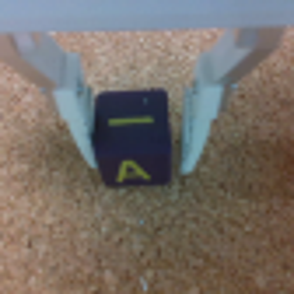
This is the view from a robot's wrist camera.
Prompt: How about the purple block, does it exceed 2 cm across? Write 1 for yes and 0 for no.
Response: 1

